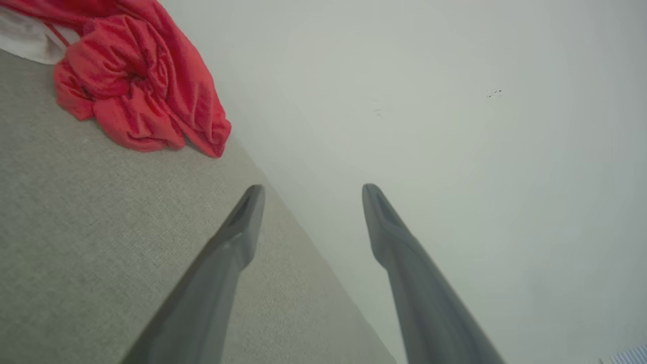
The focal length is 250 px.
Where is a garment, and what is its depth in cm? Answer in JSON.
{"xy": [133, 81], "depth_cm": 21.7}
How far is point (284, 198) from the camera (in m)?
0.686
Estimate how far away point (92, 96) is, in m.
0.195
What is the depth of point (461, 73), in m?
0.556
